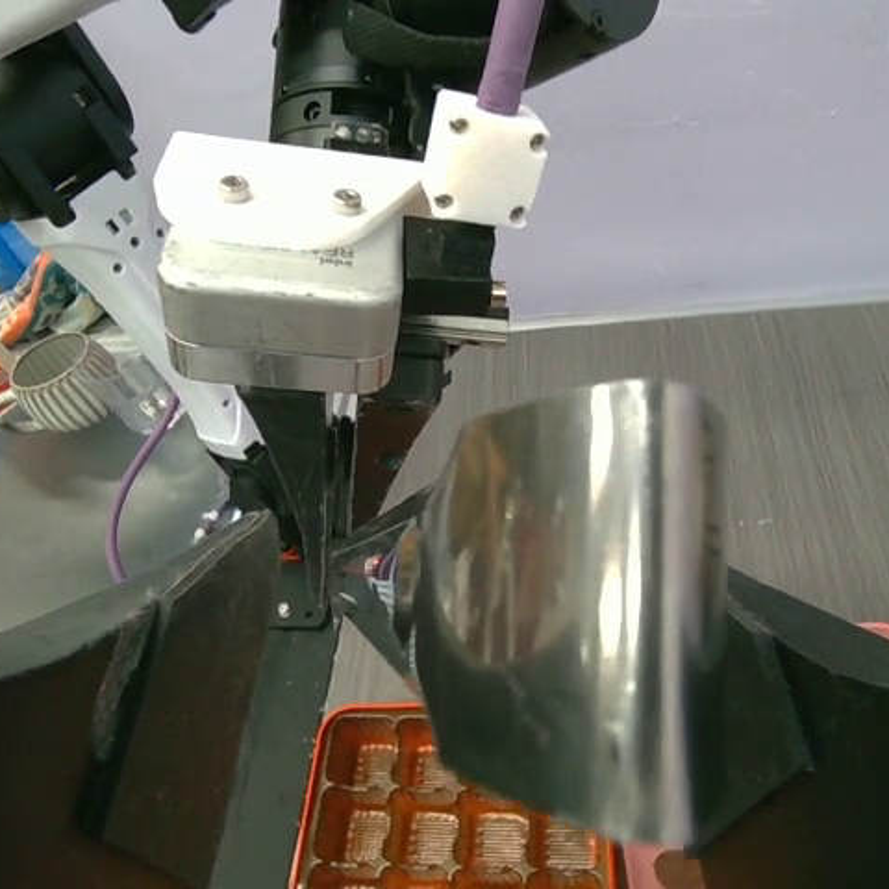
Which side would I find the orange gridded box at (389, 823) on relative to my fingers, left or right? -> left
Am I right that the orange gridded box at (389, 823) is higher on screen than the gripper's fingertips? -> no
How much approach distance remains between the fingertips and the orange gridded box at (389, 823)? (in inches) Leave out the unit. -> 1.1
